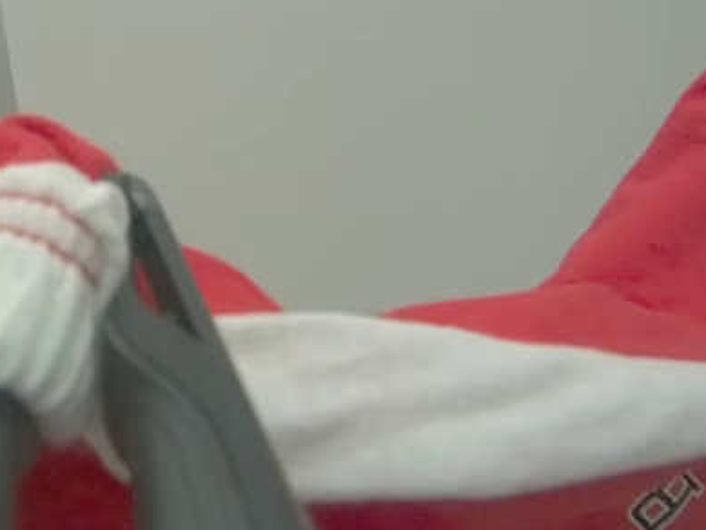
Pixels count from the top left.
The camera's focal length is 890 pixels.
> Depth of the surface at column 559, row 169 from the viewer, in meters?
Maybe 0.687 meters.
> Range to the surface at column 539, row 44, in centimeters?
About 64.8 centimeters.
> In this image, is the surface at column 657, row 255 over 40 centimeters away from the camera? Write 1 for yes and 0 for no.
0
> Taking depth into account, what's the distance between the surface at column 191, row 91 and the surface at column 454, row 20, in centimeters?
Looks like 20.3 centimeters.
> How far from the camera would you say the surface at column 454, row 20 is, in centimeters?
The camera is 58.6 centimeters from the surface at column 454, row 20.
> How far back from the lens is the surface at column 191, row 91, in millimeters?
I'd estimate 460 millimeters.
